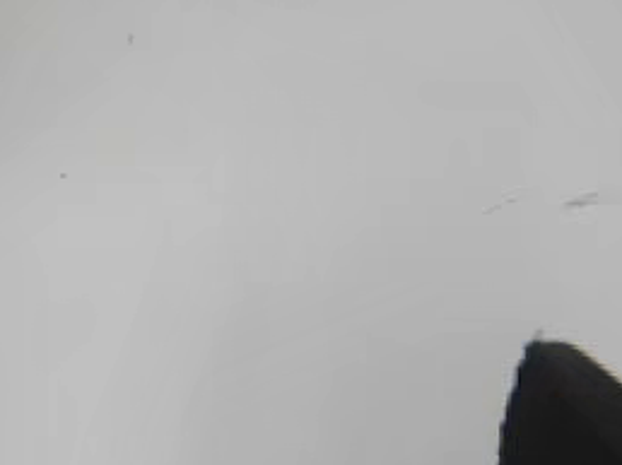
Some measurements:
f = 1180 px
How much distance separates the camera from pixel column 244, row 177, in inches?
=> 14.6
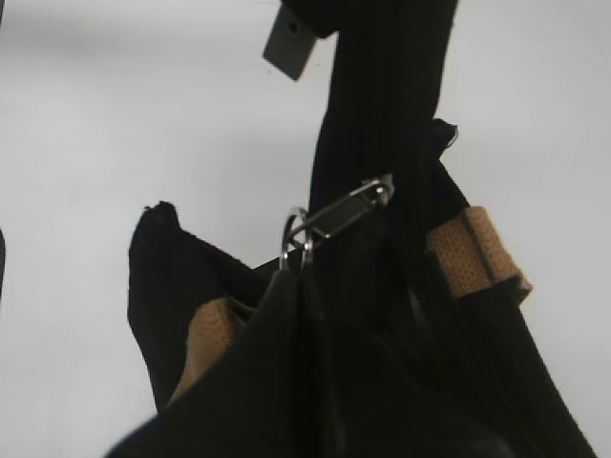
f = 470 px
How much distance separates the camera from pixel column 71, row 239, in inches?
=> 12.2
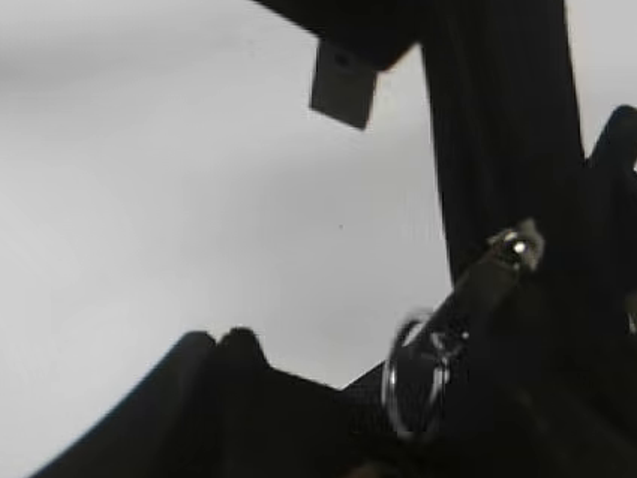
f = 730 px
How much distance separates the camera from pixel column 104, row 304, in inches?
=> 13.2
